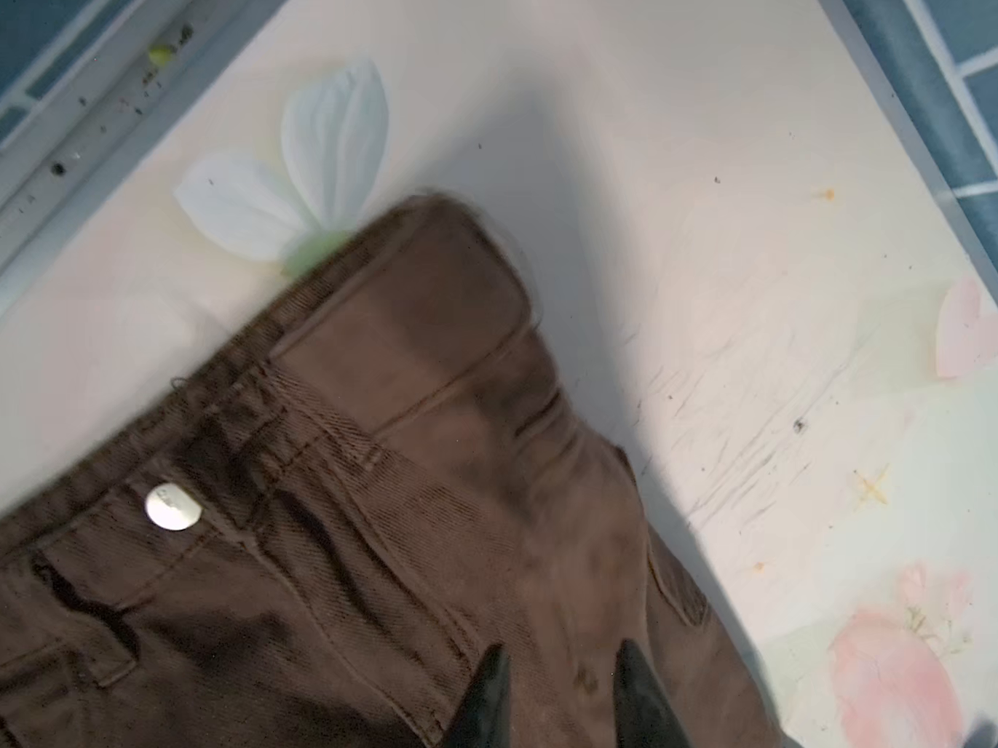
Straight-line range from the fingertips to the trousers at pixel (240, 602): 6.2 in.
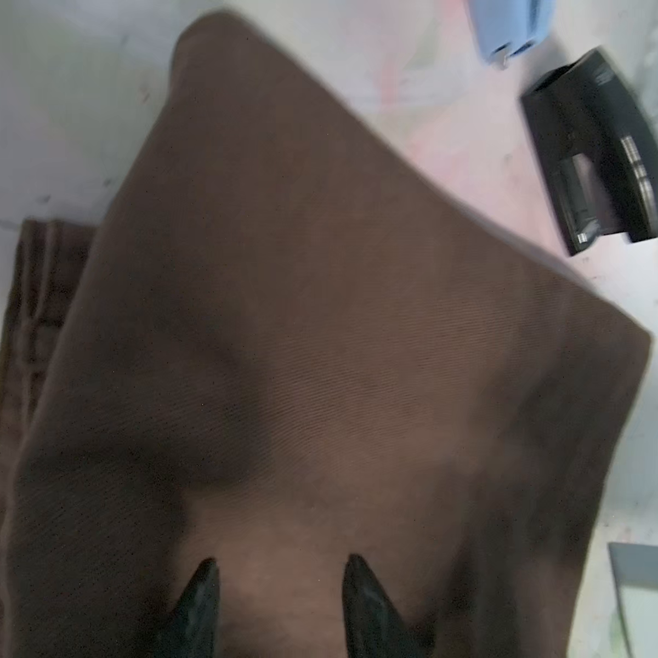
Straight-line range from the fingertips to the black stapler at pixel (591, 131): 9.8 in.
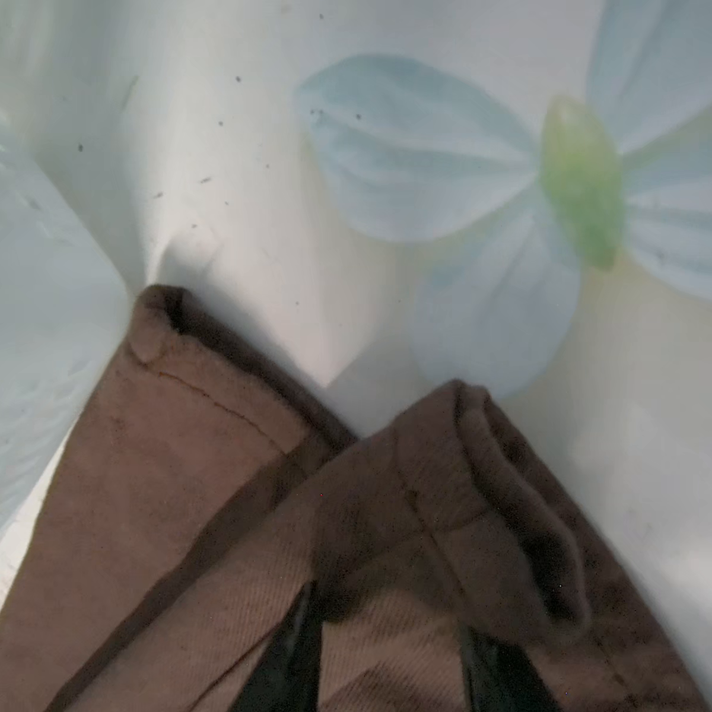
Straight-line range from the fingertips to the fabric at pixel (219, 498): 2.2 in.
